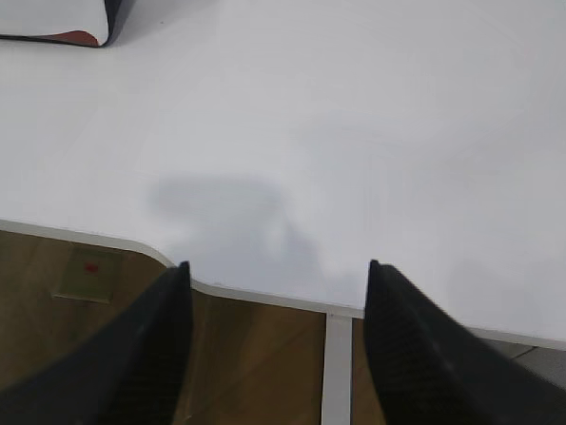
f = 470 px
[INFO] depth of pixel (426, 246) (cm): 39
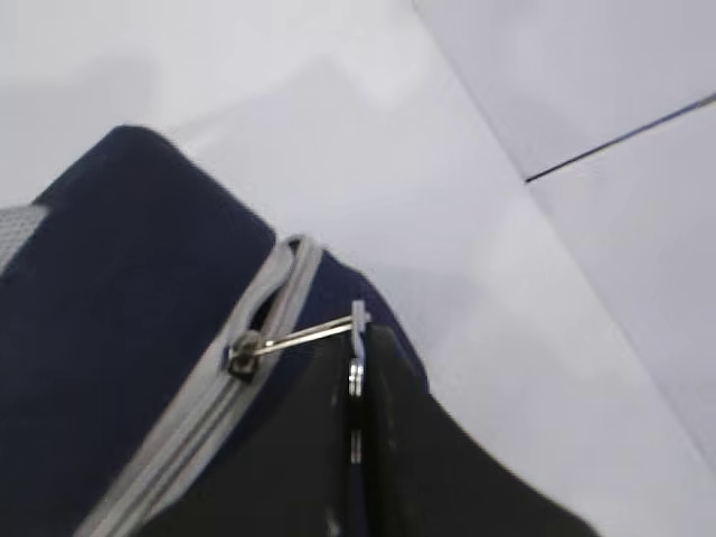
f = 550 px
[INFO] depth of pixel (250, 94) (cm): 38
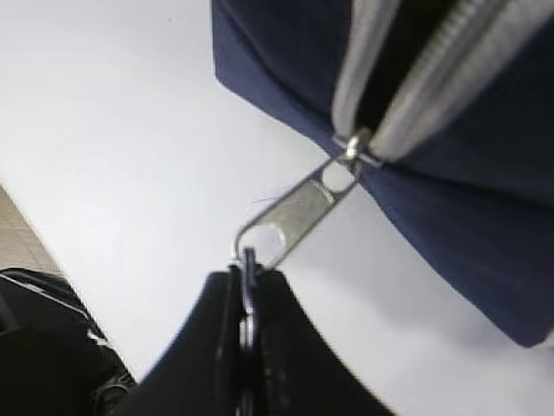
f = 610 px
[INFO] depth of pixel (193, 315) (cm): 10
